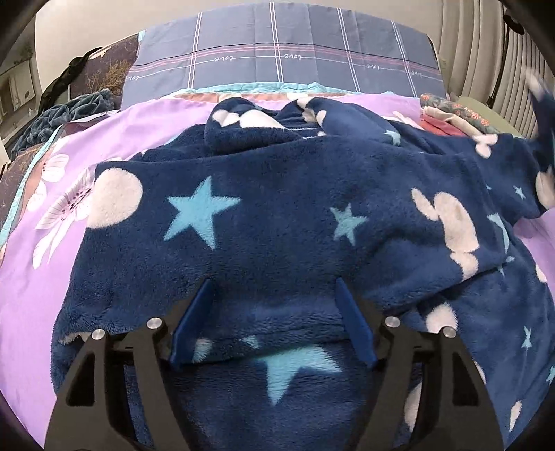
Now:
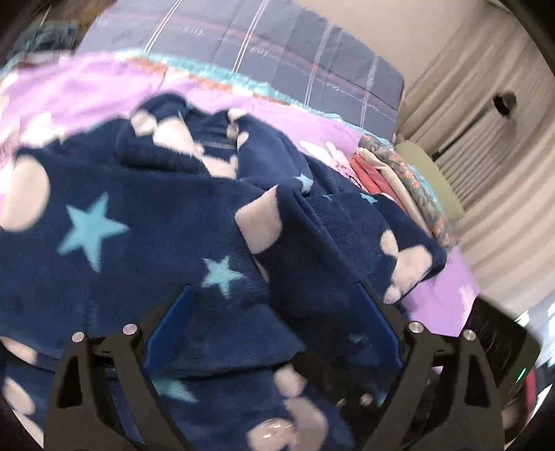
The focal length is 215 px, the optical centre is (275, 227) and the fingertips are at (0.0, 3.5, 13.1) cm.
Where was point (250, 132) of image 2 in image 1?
[325, 109]
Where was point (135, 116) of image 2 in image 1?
[215, 113]
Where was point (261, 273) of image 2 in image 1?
[382, 211]
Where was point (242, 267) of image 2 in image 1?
[365, 210]
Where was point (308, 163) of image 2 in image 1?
[389, 122]
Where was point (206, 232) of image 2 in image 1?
[320, 187]
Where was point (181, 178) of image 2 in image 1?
[281, 146]
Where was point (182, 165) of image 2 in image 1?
[278, 137]
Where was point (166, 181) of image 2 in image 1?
[267, 152]
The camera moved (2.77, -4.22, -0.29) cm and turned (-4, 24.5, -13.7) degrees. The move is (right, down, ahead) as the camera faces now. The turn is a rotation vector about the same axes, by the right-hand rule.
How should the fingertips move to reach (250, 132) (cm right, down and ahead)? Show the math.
In image 1: (325, 109)
Lens distortion: too large to triangulate
Estimated depth ~ 23.2 cm
Right of the camera ~ -2.9 cm
Down from the camera ~ -11.1 cm
From the fingertips = (right, down, depth) - fingertips = (-2.9, -11.1, 23.2) - (0.0, 3.5, 13.1) = (-2.9, -14.6, 10.1) cm
Between the fingers? no
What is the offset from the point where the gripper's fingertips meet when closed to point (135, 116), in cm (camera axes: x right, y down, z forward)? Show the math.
In image 1: (215, 113)
Lens distortion: too large to triangulate
Estimated depth ~ 14.5 cm
Right of the camera ~ -12.8 cm
Down from the camera ~ -10.1 cm
From the fingertips = (right, down, depth) - fingertips = (-12.8, -10.1, 14.5) - (0.0, 3.5, 13.1) = (-12.8, -13.6, 1.4) cm
Between the fingers? no
